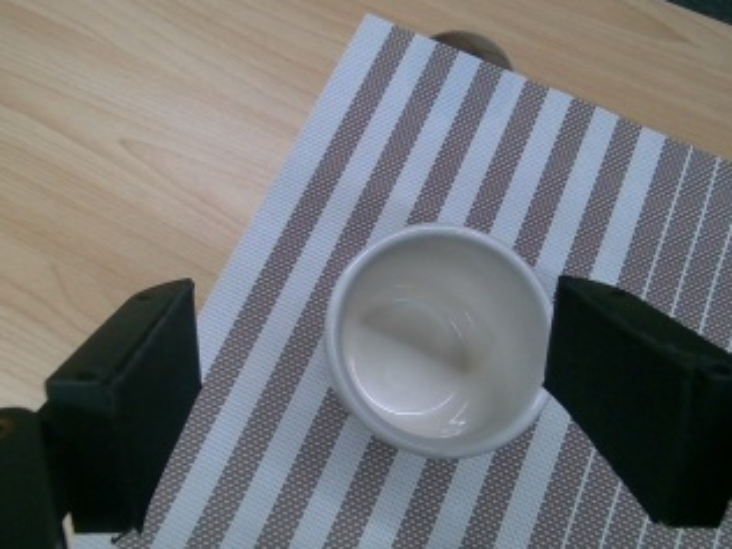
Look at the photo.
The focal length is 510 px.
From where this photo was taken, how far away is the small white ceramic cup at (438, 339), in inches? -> about 7.9 in
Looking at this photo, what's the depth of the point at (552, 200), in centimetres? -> about 22.5 cm
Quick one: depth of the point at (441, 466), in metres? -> about 0.194 m
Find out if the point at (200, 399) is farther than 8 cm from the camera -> yes
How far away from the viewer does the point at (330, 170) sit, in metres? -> about 0.220 m
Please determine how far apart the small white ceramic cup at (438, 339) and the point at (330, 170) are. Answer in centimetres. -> about 8.6 cm
